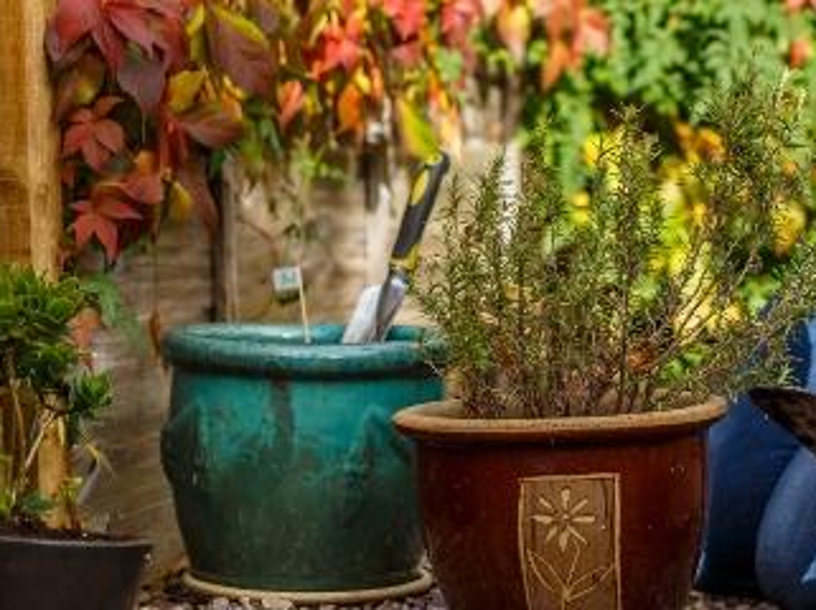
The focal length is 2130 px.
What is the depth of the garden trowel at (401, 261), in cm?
267.8
